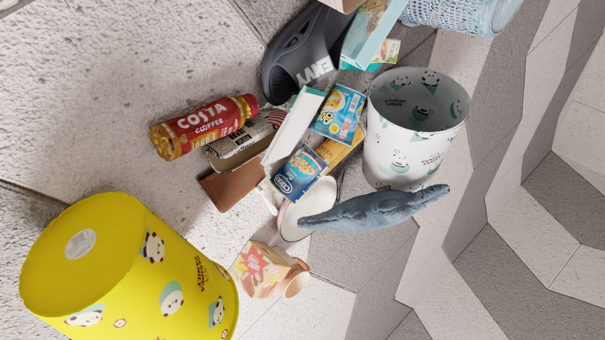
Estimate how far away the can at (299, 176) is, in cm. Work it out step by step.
Opposite edges: (317, 154), (280, 192)
Physical size ≈ 11.2 cm
Apparent size = sqrt((317 - 280)^2 + (192 - 154)^2) = 53 px
Focal length ≈ 430 px
Depth = focal length * physical size / apparent size = 430 * 11.2 / 53 = 90.9 cm
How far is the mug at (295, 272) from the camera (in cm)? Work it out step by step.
Opposite edges: (279, 247), (285, 298)
Physical size ≈ 12.8 cm
Apparent size = sqrt((285 - 279)^2 + (298 - 247)^2) = 51 px
Depth = focal length * physical size / apparent size = 430 * 12.8 / 51 = 107.9 cm
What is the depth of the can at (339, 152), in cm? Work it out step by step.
Opposite edges: (322, 174), (365, 133)
Physical size ≈ 13.4 cm
Apparent size = sqrt((365 - 322)^2 + (174 - 133)^2) = 59 px
Depth = focal length * physical size / apparent size = 430 * 13.4 / 59 = 97.7 cm
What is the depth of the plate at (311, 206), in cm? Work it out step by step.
Opposite edges: (277, 229), (338, 192)
Physical size ≈ 17.1 cm
Apparent size = sqrt((338 - 277)^2 + (229 - 192)^2) = 71 px
Depth = focal length * physical size / apparent size = 430 * 17.1 / 71 = 103.6 cm
